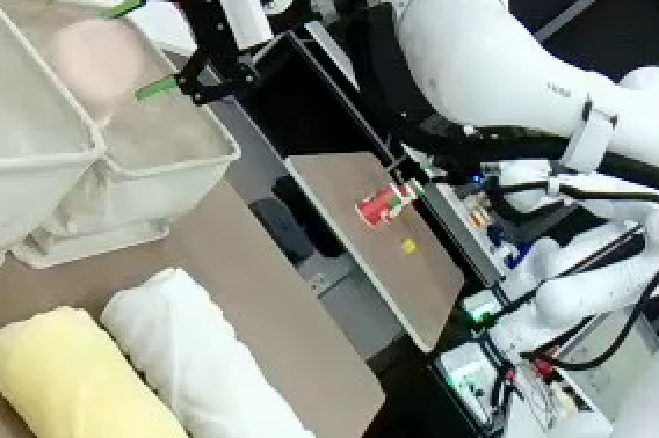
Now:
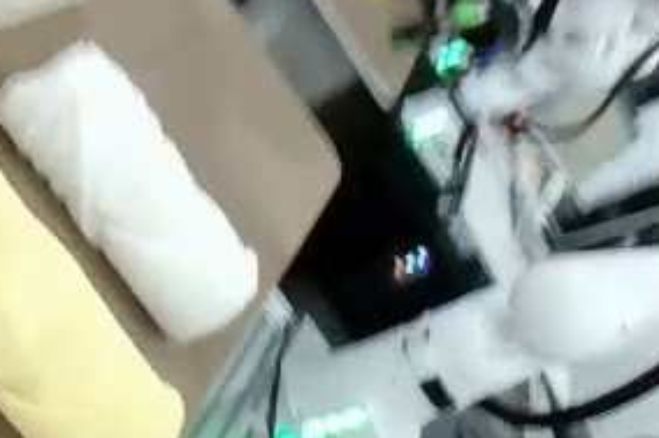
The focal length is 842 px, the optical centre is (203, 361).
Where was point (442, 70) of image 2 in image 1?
[476, 317]
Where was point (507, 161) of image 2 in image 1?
[543, 401]
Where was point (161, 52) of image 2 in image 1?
[227, 287]
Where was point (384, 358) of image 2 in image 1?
out of view
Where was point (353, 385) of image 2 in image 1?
out of view
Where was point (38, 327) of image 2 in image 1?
out of view
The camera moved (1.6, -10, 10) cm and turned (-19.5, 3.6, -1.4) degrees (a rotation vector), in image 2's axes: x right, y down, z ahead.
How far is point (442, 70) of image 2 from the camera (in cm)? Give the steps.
Match in image 1: (476, 317)
Lens distortion: too large to triangulate
Depth by eye ~ 202.7 cm
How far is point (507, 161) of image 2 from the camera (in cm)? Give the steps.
Match in image 1: (543, 401)
Lens distortion: too large to triangulate
Depth by eye ~ 231.3 cm
